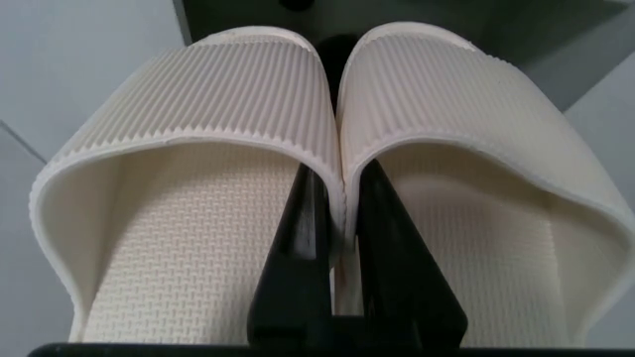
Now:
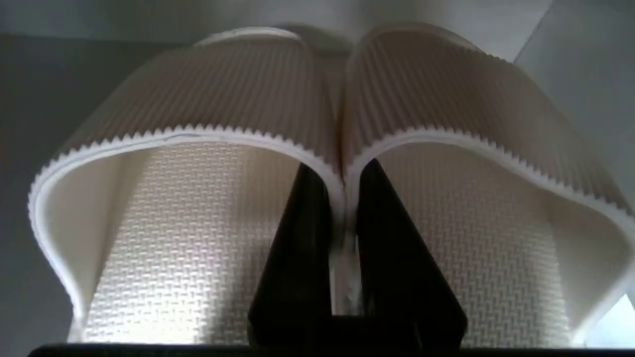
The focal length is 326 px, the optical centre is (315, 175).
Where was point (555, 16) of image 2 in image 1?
out of view
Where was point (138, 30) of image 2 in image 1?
out of view
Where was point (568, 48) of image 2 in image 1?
out of view
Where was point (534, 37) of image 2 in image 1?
out of view
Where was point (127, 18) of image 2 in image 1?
out of view
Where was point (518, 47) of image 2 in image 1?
out of view
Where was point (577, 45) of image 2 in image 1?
out of view
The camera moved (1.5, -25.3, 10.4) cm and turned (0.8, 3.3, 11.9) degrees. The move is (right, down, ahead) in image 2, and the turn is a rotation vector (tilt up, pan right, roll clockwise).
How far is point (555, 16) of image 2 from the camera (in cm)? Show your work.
Match in image 1: out of view, so can't triangulate
Depth ≈ 19.7 cm
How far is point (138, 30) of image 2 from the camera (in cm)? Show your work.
Match in image 1: out of view, so can't triangulate
Depth ≈ 24.0 cm
